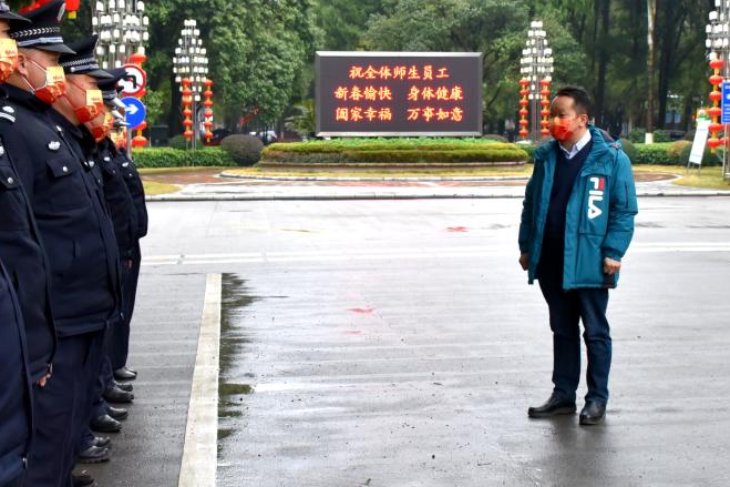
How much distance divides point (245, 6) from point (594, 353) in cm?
5171

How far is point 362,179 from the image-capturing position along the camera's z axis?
4155 cm

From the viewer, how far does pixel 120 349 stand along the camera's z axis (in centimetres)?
775

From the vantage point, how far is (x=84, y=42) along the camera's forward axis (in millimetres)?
5979

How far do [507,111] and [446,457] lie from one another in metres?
63.4

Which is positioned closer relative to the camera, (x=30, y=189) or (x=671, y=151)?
(x=30, y=189)

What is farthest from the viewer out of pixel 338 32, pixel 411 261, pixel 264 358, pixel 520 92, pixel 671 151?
pixel 338 32

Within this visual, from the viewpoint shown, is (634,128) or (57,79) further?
(634,128)

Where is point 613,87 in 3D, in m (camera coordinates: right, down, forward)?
(13.33, -8.39, 66.90)

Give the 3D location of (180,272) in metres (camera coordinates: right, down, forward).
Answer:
(-2.26, 0.35, 14.75)

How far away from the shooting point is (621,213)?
7.01 meters

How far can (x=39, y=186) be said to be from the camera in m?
4.50

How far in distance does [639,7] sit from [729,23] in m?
29.3

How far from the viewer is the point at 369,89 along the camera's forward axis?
1805 inches

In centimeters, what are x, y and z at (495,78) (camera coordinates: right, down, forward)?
(706, -894, 6705)

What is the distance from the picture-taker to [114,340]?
762 centimetres

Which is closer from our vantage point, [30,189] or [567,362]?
[30,189]

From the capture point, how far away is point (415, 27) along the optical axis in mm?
64894

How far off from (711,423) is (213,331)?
461 cm

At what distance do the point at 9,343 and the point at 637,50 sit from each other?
2574 inches

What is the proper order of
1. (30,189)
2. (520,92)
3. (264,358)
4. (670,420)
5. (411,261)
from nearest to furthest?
(30,189)
(670,420)
(264,358)
(411,261)
(520,92)

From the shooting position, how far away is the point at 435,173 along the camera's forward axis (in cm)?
4372

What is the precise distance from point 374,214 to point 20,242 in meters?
20.8
